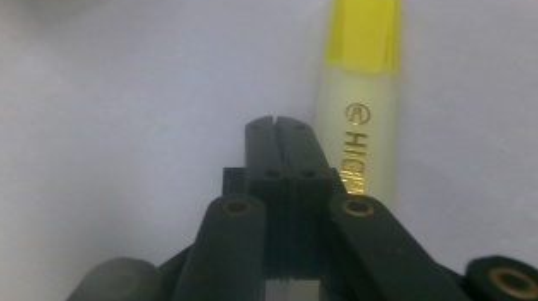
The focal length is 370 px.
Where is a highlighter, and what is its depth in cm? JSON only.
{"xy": [358, 91], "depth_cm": 12.0}
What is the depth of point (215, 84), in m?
0.14
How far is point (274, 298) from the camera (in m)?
0.09
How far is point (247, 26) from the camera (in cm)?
14.6
